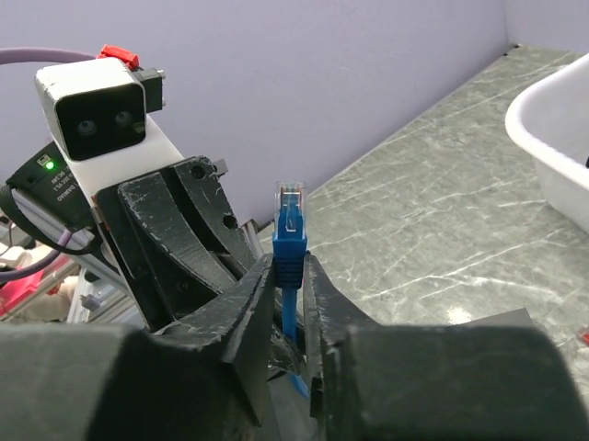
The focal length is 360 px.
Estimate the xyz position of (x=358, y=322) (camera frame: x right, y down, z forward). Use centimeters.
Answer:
(1.3, 2.3, 8.0)

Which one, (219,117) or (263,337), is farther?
(219,117)

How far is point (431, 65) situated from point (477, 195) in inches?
14.49

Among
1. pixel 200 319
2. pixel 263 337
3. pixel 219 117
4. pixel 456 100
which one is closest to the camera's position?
pixel 200 319

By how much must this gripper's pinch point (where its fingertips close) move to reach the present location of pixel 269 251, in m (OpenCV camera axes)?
(-0.060, 0.049, 0.591)

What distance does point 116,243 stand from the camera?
0.184 meters

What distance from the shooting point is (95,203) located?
181 millimetres

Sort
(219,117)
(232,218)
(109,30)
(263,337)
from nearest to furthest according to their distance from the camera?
(263,337), (232,218), (109,30), (219,117)

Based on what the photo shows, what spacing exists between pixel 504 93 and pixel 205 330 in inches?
31.07

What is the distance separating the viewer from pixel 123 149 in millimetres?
195

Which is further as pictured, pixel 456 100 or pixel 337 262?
pixel 456 100

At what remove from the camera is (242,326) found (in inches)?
3.24

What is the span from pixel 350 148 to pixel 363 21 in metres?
0.257

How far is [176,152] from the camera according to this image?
20.8cm

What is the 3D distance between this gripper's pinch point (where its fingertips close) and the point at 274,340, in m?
0.037

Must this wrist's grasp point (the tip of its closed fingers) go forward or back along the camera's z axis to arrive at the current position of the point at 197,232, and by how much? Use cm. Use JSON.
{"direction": "forward", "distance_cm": 4.0}

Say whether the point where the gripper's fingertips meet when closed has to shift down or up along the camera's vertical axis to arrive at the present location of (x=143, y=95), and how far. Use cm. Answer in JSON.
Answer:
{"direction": "up", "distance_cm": 8.0}

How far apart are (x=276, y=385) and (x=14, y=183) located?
16.59 inches

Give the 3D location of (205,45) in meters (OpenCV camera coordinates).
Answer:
(-0.168, -0.305, 0.633)

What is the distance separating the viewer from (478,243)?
511 millimetres

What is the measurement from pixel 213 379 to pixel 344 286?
537 mm

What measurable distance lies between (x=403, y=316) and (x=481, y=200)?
0.726 ft

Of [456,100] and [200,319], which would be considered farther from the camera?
[456,100]

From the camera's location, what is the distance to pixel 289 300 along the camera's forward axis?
0.502 ft

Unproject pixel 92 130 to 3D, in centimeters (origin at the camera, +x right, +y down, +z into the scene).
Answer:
(-10.2, -4.3, 17.5)

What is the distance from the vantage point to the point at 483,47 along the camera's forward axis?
801 mm

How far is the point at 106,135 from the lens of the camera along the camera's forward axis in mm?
182
